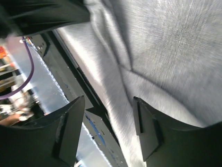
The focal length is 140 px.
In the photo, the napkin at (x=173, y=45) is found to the right of the gripper.
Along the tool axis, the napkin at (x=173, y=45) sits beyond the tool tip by 18mm.
